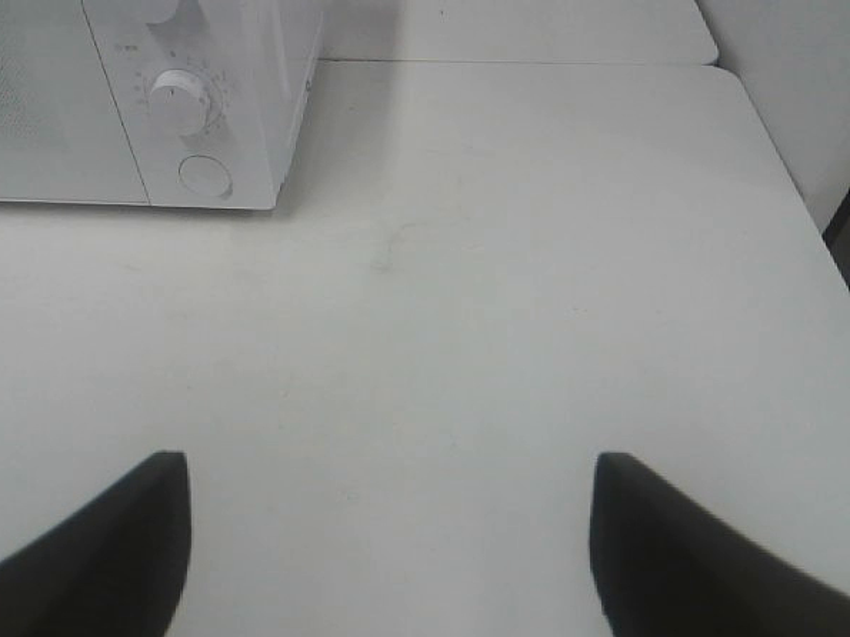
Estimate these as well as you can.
<question>how far do the fingers have to go forward to get to the round button at pixel x=203, y=174</question>
<answer>0.412 meters</answer>
<question>In the photo, does the round button at pixel x=203, y=174 appear to the left of the hand?</question>
<answer>yes</answer>
